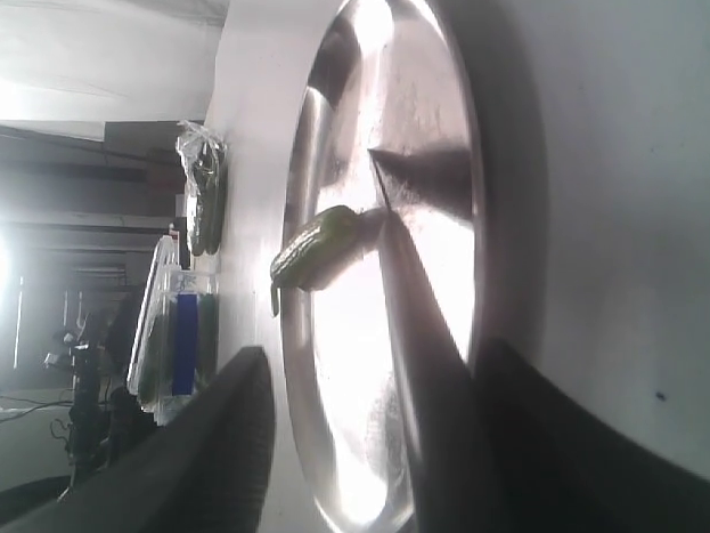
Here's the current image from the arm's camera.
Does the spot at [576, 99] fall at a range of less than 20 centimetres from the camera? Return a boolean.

True

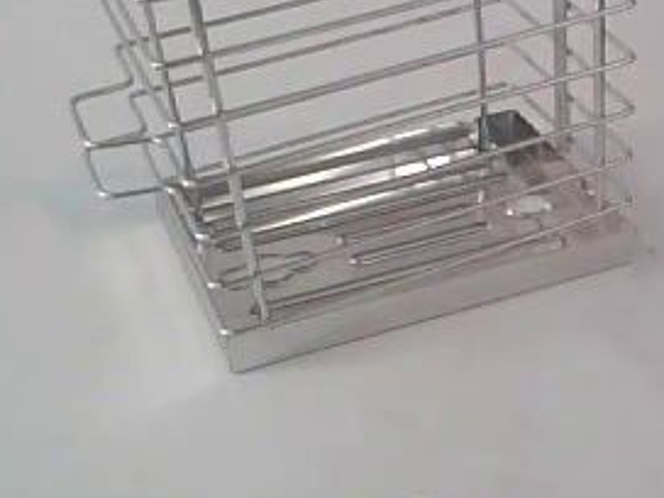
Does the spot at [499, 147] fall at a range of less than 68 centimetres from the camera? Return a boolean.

True

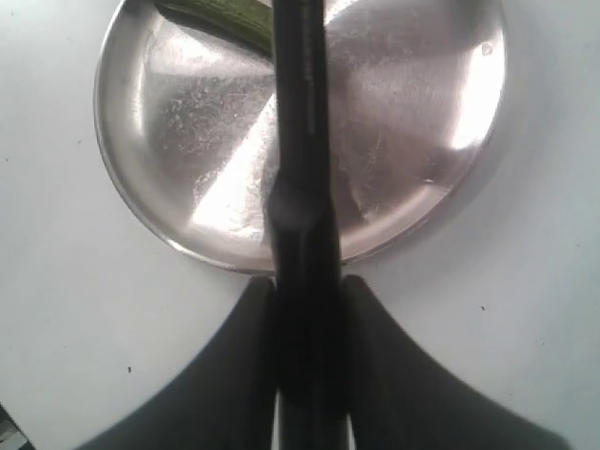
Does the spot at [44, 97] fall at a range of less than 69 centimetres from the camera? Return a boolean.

True

